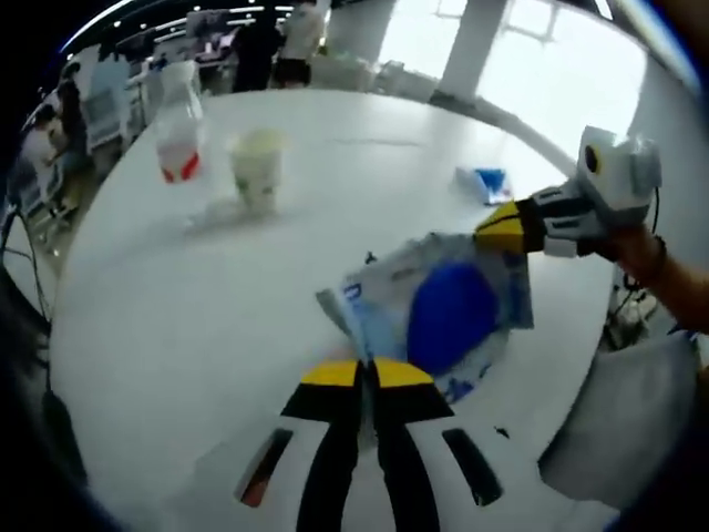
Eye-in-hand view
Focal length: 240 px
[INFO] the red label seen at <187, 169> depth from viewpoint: 157 mm
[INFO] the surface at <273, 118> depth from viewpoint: 463 mm
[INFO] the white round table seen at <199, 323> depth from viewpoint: 152 mm
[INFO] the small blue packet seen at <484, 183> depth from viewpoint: 398 mm
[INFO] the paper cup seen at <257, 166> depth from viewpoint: 193 mm
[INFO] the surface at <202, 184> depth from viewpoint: 182 mm
